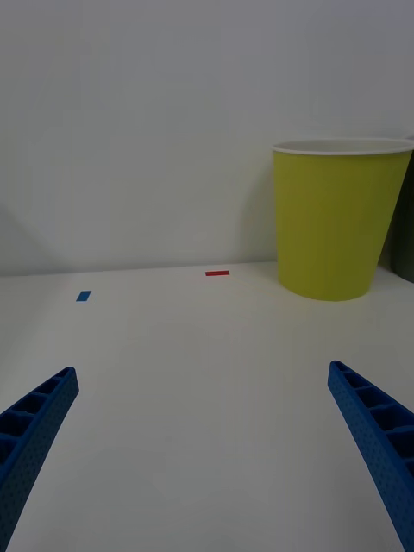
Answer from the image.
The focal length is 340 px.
Along the camera's viewing axis, the light green bin at column 339, row 220 is 46 centimetres out.
Of point column 295, row 335 and point column 386, row 140, the camera is farther from point column 386, row 140.
Measured from the camera, the farther of point column 389, row 470 and point column 354, row 397 is point column 354, row 397.
The camera's distance to point column 365, row 25 comes out to 53 centimetres.
Weighing point column 18, row 358 against point column 290, row 475 for camera distance, the nearer is point column 290, row 475.
